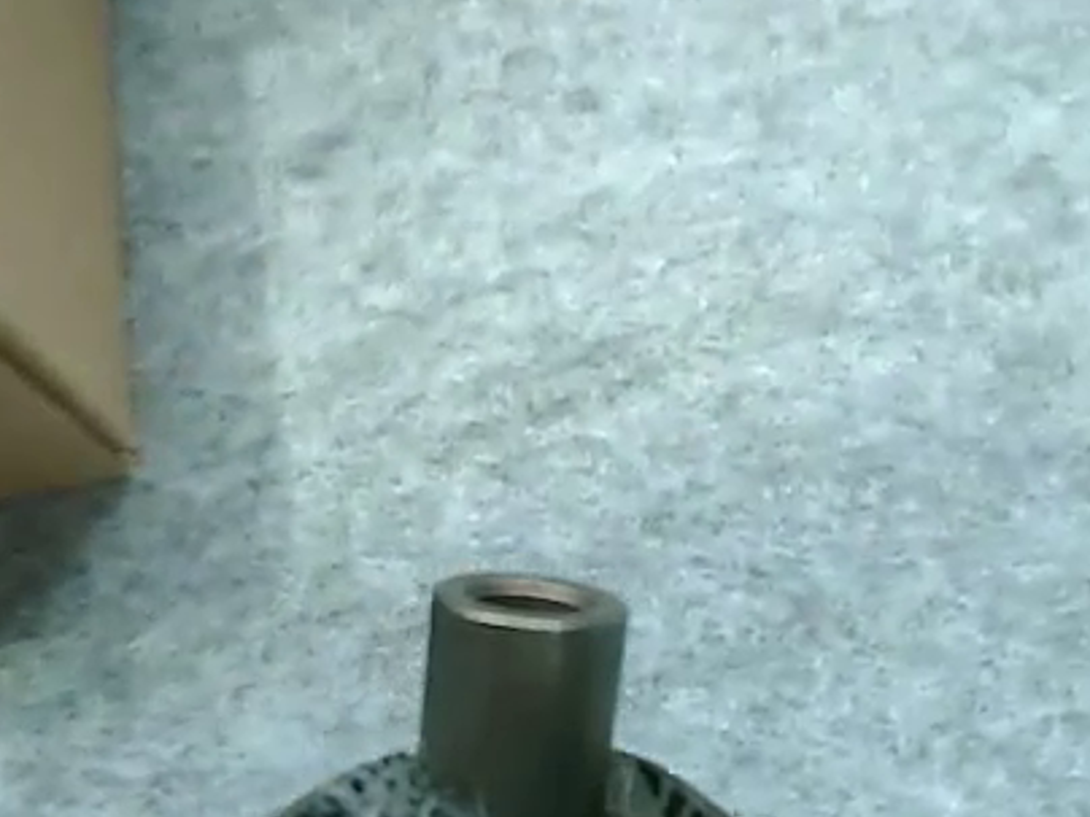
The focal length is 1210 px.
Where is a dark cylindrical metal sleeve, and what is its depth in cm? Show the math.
Location: (524, 659)
Edge pixels: (421, 714), (611, 733)
Size in the image = √((611 − 421)² + (733 − 714)²) = 191 px
Actual size ≈ 1.7 cm
Depth = focal length × actual size ÷ size in the image = 1210 × 1.7 ÷ 191 = 10.8 cm
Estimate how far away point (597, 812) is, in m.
0.112
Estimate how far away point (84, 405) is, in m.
0.161
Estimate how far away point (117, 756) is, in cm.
16.7
